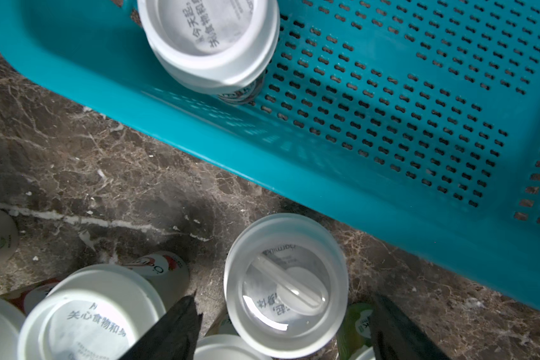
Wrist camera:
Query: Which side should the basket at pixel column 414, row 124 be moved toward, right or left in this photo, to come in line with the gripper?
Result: Left.
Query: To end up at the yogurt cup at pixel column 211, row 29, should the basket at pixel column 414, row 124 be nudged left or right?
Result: Left.
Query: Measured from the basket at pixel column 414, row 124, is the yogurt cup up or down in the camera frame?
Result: Up.
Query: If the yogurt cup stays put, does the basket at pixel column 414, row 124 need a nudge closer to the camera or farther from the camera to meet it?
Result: Closer.
